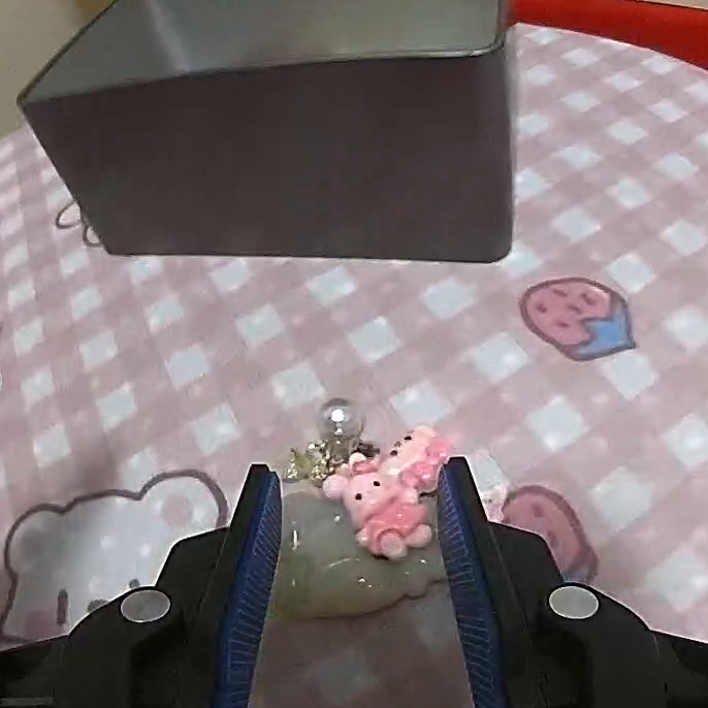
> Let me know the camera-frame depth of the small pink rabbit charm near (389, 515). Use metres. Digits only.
0.129
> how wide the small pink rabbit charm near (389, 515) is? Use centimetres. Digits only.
1.4
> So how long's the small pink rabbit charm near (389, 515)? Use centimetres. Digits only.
2.3
